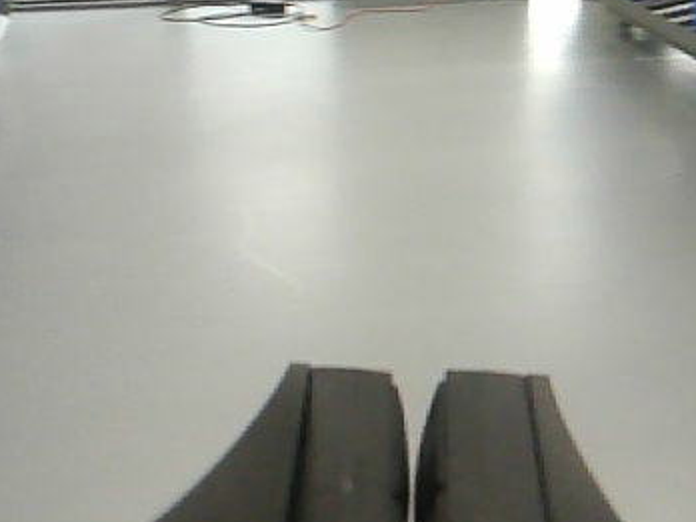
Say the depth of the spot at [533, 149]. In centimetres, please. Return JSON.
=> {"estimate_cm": 275.6}
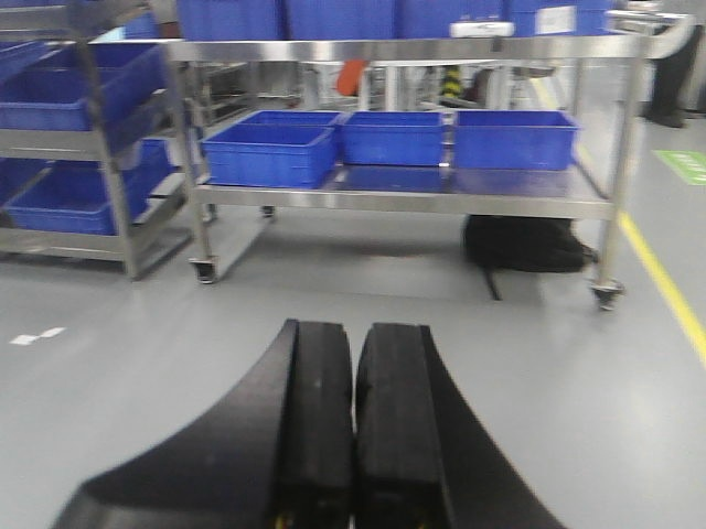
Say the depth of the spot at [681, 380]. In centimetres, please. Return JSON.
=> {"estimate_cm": 151.7}
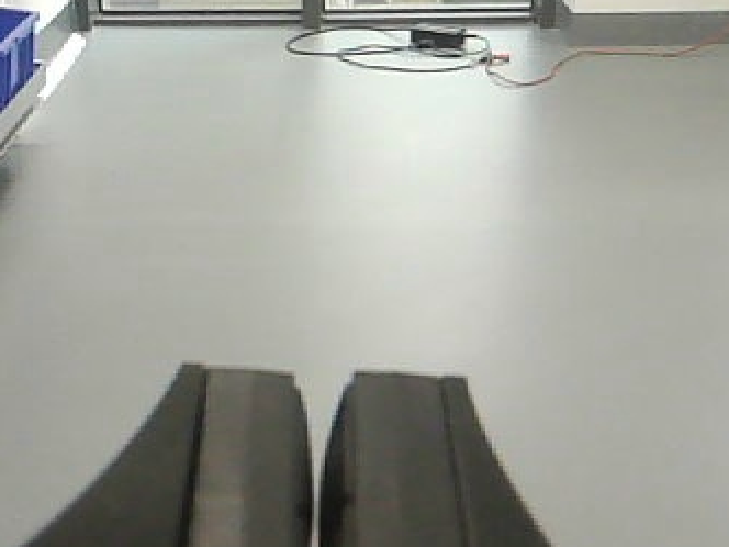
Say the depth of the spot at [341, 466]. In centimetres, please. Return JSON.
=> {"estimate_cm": 11.2}
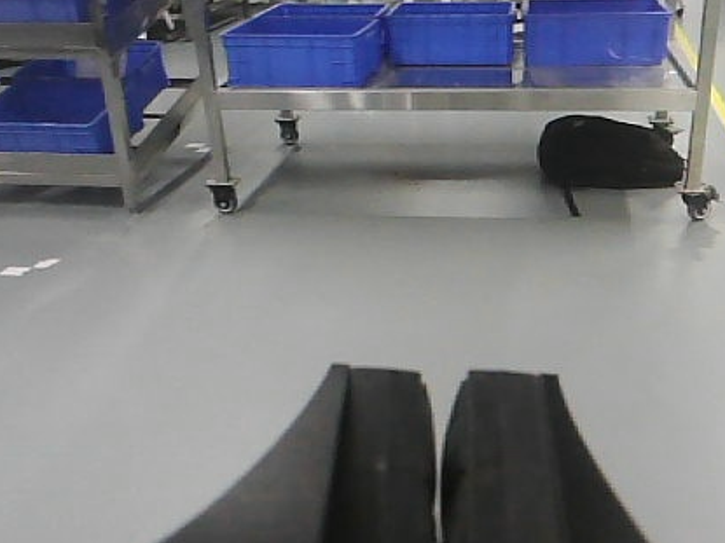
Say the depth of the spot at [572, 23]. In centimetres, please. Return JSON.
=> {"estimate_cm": 263.5}
